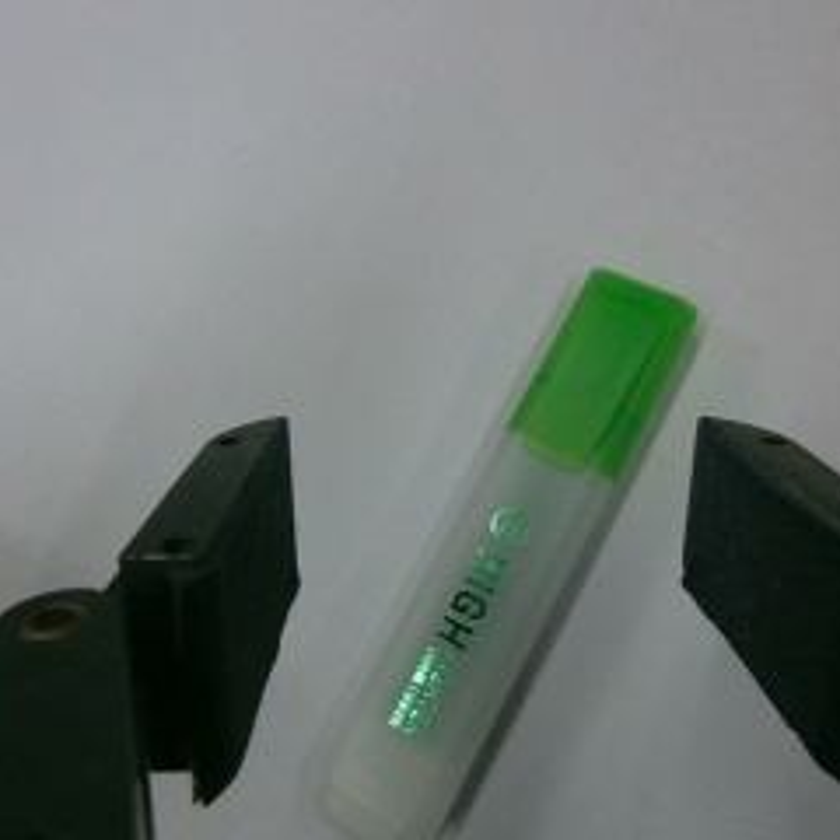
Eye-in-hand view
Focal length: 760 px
From the image, estimate how long the bright green cap at [586, 407] really is. 1.6 in
What is the distance between the camera and the bright green cap at [586, 407]? 5.9 in
Checking: how far is the green-capped highlighter at [526, 519] from my camera right now? 5.7 in
Measured side to side, is the bright green cap at [586, 407] larger than 0.38 in? yes
